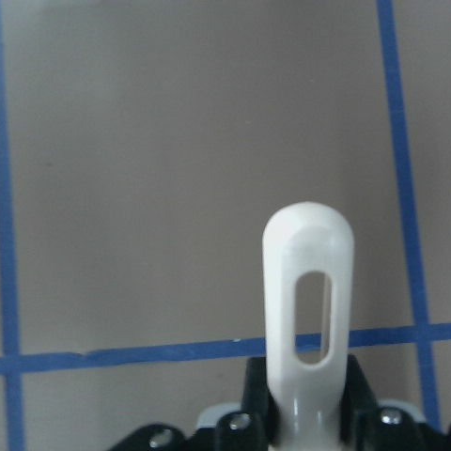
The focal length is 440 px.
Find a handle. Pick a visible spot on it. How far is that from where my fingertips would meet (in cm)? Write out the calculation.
Where the fingertips would meet: pixel (302, 384), depth ≈ 16.0 cm
Handle: pixel (308, 239), depth ≈ 12.4 cm
Forward = object depth - fingertip depth = 12.4 - 16.0 = -3.6 cm
Right of the fingertips ≈ -0.1 cm
Down from the fingertips ≈ -5.4 cm
Total distance = √(forward² + right² + down²) = √((-3.6)² + (-0.1)² + (-5.4)²) = 6.5 cm
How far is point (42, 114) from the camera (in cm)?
25.6
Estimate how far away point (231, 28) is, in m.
0.264
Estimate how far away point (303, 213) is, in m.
0.127
